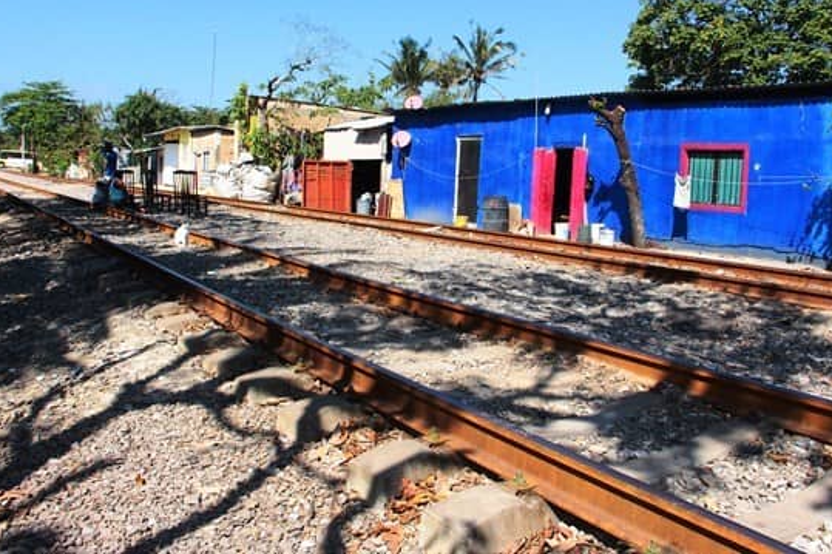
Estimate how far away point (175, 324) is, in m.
6.602
